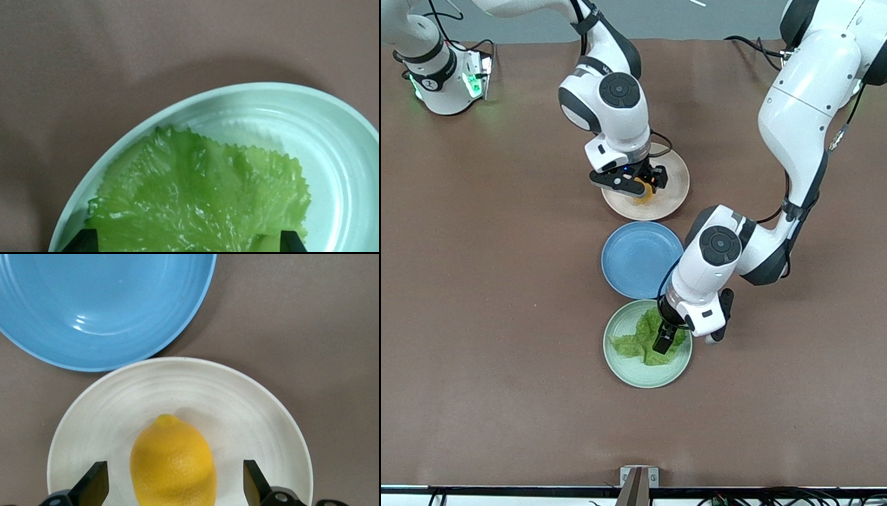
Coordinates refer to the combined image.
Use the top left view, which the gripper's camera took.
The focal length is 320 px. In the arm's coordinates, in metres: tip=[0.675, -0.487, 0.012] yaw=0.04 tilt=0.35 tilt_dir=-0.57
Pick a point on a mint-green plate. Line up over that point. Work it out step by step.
Mint-green plate: pixel (352, 167)
Where the gripper would land: (189, 248)
Offset right in the image ≈ 0.100 m
Offset up in the image ≈ 0.031 m
Image right, in the arm's axes = (cos(yaw), sin(yaw)) = (cos(0.04), sin(0.04)) = (0.999, 0.040)
Image up, in the arm's axes = (-sin(yaw), cos(yaw)) = (-0.040, 0.999)
Move = offset right × image right + offset up × image up = 0.100 × (0.999, 0.040) + 0.031 × (-0.040, 0.999) = (0.099, 0.035) m
Goal = tip + move = (0.675, -0.487) + (0.099, 0.035) = (0.774, -0.452) m
Length of the move = √(0.099² + 0.035²) = 0.105 m
Lined up to begin with (within 0.02 m)? 0.105 ≥ 0.02, so no
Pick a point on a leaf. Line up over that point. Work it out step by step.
Leaf: pixel (191, 240)
Where the gripper would land: (189, 248)
Offset right in the image ≈ 0.000 m
Offset up in the image ≈ 0.008 m
Image right, in the arm's axes = (cos(yaw), sin(yaw)) = (cos(0.04), sin(0.04)) = (0.999, 0.040)
Image up, in the arm's axes = (-sin(yaw), cos(yaw)) = (-0.040, 0.999)
Move = offset right × image right + offset up × image up = 0.000 × (0.999, 0.040) + 0.008 × (-0.040, 0.999) = (0.000, 0.008) m
Goal = tip + move = (0.675, -0.487) + (0.000, 0.008) = (0.675, -0.479) m
Length of the move = √(0.000² + 0.008²) = 0.008 m
Lined up to begin with (within 0.02 m)? 0.008 < 0.02, so yes
